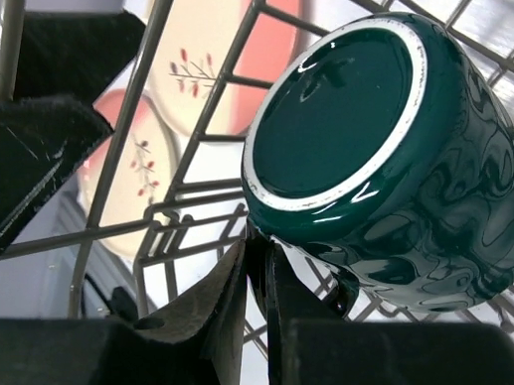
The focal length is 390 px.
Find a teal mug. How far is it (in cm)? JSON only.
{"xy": [388, 165], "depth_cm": 10.0}
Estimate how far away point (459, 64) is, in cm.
10.6
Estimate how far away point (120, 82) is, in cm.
48.3
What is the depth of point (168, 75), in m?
0.417
